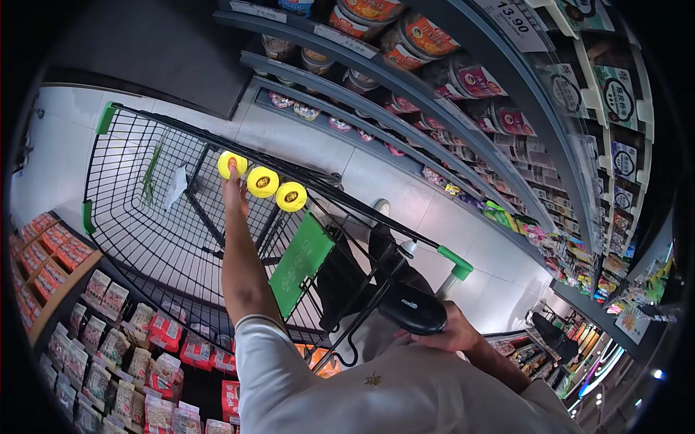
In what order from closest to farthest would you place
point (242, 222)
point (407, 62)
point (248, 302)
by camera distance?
point (407, 62) < point (248, 302) < point (242, 222)

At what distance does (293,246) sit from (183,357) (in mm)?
1025

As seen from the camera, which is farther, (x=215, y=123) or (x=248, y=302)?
(x=215, y=123)

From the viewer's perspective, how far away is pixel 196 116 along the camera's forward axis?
33.84 inches

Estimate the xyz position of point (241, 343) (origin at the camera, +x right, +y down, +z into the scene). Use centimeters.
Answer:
(-14.0, 16.5, 23.4)

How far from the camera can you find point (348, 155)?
1157 millimetres

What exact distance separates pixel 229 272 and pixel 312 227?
0.884 ft

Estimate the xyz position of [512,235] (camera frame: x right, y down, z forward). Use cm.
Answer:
(156.4, 16.1, 168.6)

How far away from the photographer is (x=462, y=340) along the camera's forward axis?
27.4cm

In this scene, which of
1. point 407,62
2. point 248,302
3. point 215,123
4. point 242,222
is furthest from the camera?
point 215,123

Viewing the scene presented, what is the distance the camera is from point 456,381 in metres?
0.19

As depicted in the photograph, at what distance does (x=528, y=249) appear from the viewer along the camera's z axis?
6.193 ft

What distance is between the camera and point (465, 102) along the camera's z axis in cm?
33.3

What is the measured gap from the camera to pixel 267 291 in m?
0.35

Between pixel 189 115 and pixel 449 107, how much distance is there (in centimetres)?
117.1

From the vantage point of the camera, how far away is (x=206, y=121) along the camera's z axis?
2.862 feet

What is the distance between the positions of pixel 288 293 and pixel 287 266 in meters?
0.08

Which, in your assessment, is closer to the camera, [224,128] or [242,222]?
[242,222]

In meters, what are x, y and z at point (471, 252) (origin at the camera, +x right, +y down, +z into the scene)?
(1.056, 0.291, 1.665)

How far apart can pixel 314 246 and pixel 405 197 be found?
3.159 ft

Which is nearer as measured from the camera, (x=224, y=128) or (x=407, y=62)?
(x=407, y=62)

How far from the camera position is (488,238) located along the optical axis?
1638mm

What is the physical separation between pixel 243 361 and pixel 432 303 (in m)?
0.27
